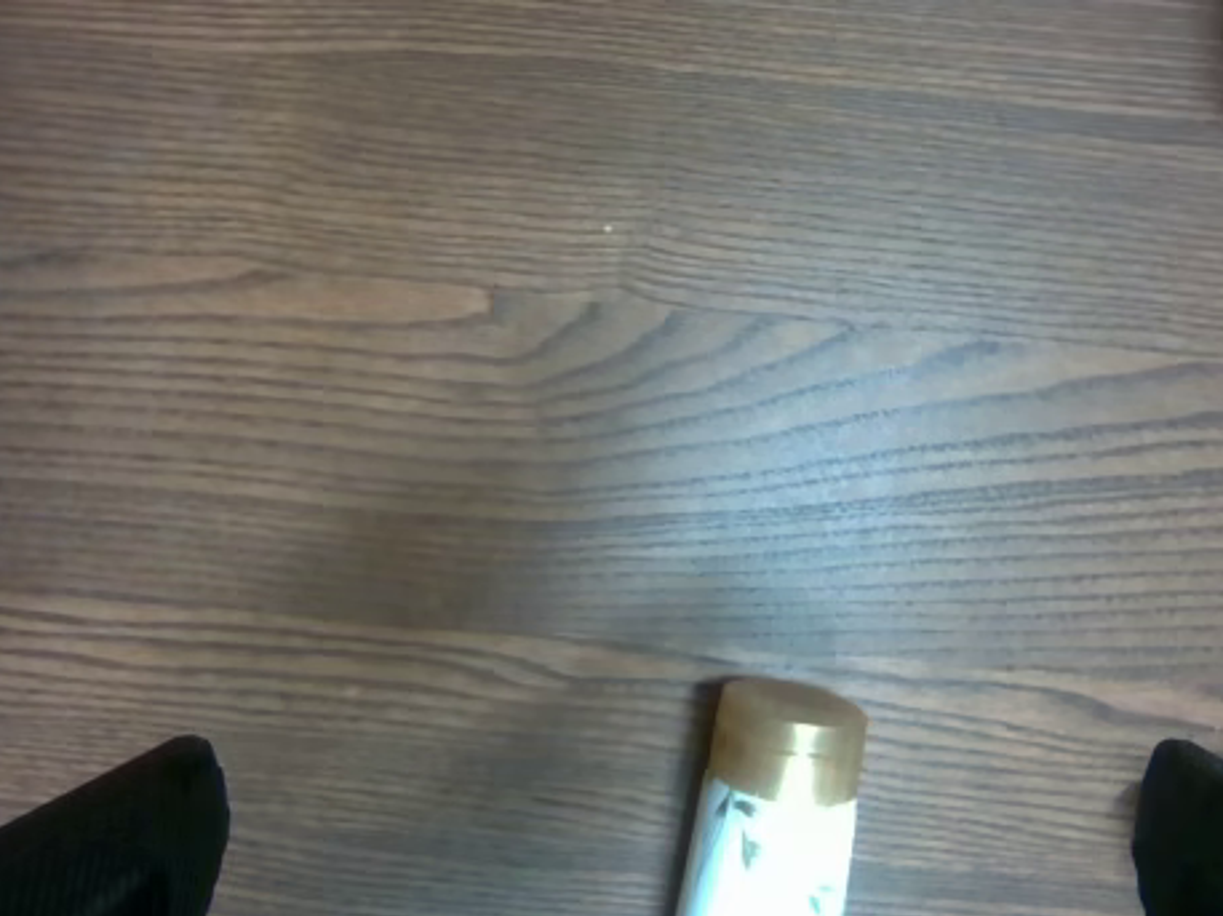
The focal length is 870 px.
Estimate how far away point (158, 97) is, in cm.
31.1
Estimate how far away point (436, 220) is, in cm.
31.2
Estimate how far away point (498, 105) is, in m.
0.315
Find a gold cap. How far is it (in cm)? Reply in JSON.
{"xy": [786, 730], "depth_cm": 26.0}
